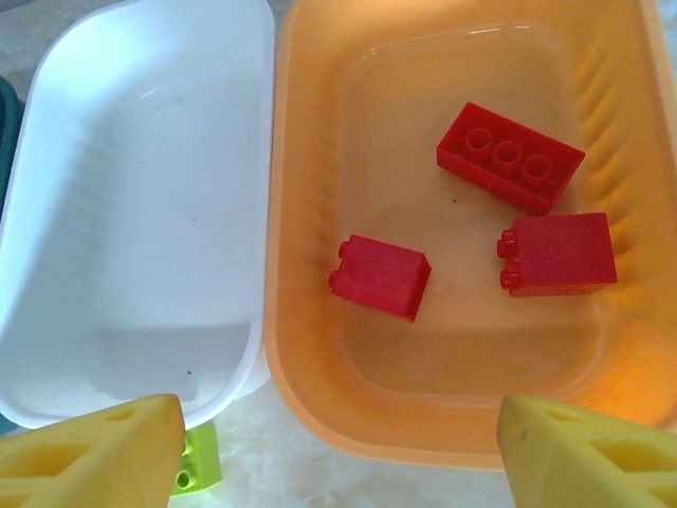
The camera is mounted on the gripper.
Q: Would you say the spot at column 206, row 313 is behind the orange tray at column 423, row 348, depth-wise, from the camera's view? Format: JSON
A: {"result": true}
Q: If I'm looking through this camera, how far away is the lime brick at column 196, row 466? Give it in mm. Format: JSON
A: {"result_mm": 216}
Q: Give me the range from the camera to the white tray at column 138, row 211. Give it in mm. Format: JSON
A: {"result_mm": 288}
